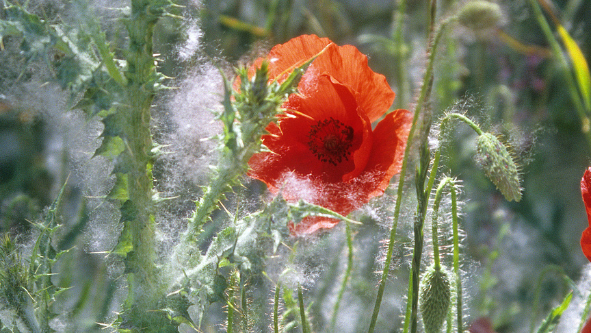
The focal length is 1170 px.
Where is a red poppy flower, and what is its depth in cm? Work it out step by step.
Location: (331, 130)
Endpoints: (329, 40), (333, 224)
Apparent size = √((333 − 329)² + (224 − 40)²) = 184 px
Physical size ≈ 5.8 cm
Distance = focal length × physical size ÷ apparent size = 1170 × 5.8 ÷ 184 = 36.9 cm
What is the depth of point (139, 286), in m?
0.346
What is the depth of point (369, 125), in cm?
36.6
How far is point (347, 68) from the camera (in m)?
0.367
